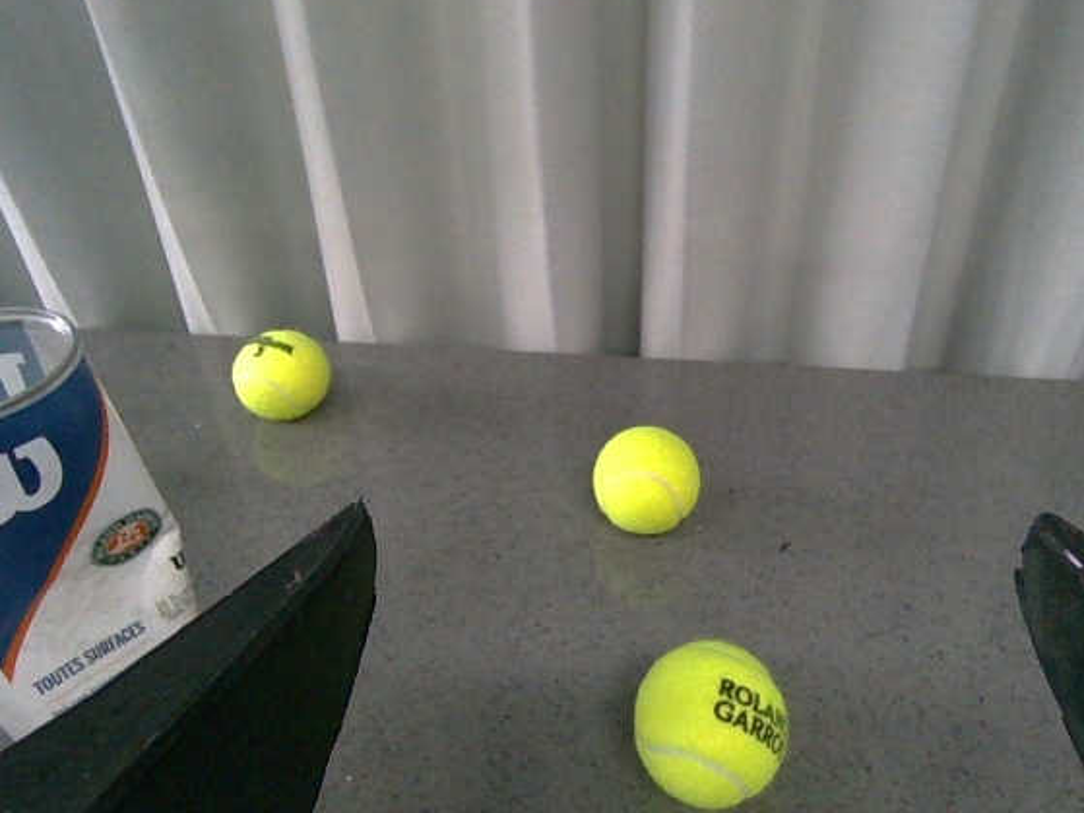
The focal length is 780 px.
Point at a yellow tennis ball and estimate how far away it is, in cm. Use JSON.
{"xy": [708, 715], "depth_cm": 31.5}
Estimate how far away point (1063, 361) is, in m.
0.67
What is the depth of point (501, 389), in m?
0.65
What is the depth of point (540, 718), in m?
0.38
